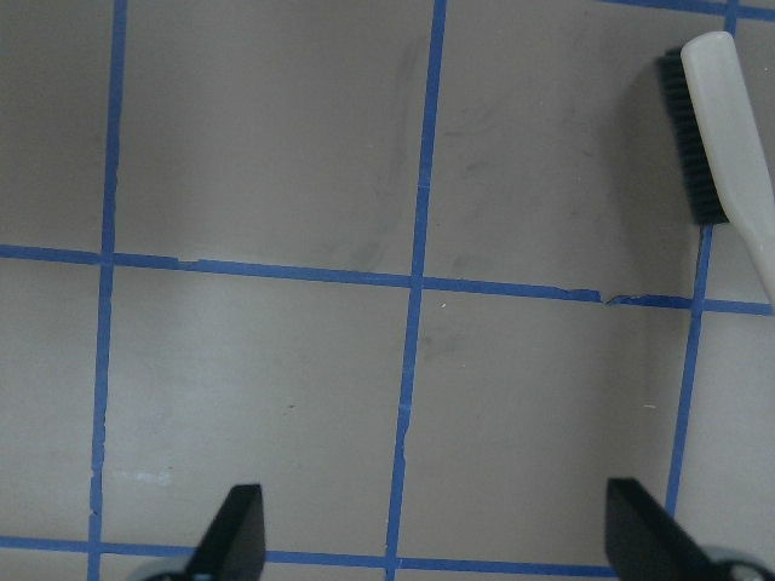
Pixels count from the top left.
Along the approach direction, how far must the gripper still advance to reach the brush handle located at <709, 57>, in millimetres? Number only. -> 260
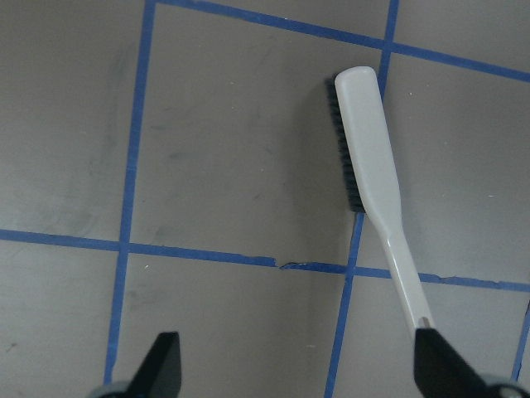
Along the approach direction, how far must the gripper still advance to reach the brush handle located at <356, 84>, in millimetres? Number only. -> 197
